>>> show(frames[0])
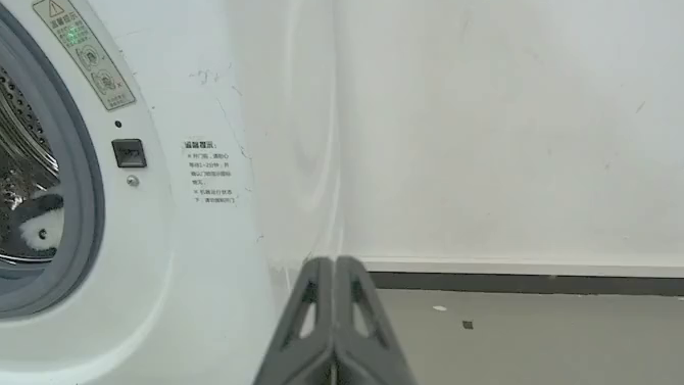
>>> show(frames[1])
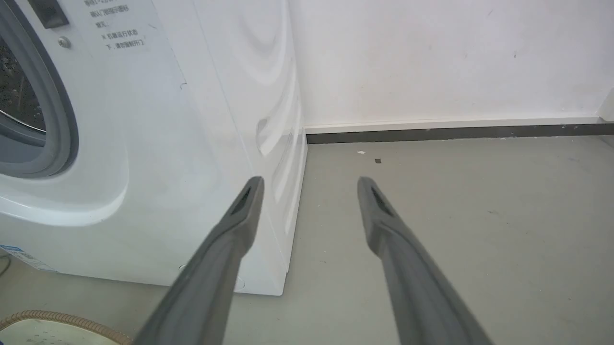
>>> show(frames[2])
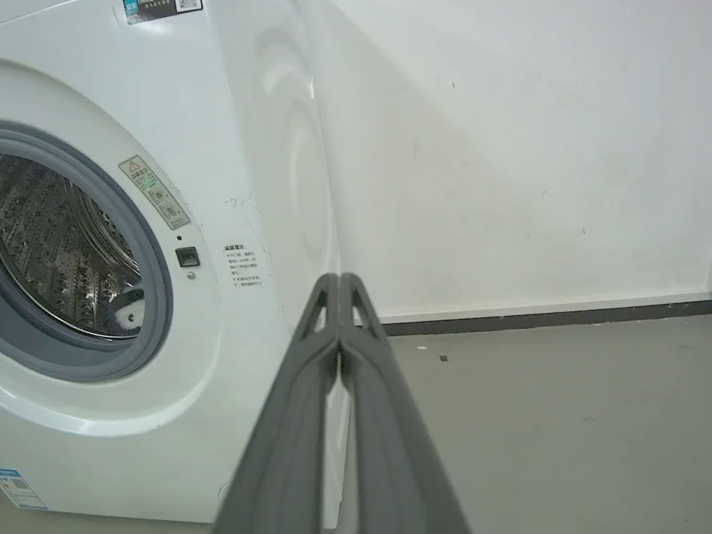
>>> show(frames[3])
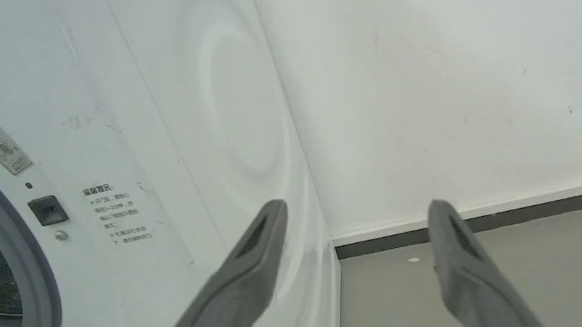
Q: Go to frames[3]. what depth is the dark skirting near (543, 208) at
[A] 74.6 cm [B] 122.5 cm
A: [A] 74.6 cm
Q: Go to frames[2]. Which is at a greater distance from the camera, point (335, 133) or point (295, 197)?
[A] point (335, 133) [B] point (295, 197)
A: [A] point (335, 133)
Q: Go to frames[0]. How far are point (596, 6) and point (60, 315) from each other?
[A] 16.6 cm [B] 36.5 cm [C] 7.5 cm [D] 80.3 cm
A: [D] 80.3 cm
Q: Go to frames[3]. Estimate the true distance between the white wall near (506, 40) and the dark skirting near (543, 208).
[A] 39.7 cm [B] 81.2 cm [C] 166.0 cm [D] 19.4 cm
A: [A] 39.7 cm
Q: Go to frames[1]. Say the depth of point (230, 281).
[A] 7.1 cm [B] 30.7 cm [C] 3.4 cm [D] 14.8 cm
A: [A] 7.1 cm
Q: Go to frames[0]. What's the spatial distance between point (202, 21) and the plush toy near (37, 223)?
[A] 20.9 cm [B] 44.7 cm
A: [B] 44.7 cm
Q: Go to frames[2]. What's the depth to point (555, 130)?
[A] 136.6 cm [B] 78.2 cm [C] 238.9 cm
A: [B] 78.2 cm
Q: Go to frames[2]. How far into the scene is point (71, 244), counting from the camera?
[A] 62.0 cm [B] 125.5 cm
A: [A] 62.0 cm
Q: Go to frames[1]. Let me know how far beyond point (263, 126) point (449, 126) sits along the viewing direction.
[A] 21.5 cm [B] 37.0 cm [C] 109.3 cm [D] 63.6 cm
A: [B] 37.0 cm
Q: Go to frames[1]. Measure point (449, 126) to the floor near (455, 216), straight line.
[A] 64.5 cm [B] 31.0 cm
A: [B] 31.0 cm
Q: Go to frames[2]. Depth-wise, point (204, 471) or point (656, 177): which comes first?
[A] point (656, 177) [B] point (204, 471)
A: [B] point (204, 471)
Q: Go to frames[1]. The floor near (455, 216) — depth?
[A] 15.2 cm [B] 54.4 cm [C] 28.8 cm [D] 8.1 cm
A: [B] 54.4 cm
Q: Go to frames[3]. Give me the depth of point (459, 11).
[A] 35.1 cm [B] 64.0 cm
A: [B] 64.0 cm
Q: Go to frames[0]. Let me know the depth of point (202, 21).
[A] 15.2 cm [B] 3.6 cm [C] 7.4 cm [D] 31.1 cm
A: [D] 31.1 cm
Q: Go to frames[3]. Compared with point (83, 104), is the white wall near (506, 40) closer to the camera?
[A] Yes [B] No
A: [B] No
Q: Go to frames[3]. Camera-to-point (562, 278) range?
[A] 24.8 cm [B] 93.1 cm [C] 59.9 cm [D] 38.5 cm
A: [C] 59.9 cm
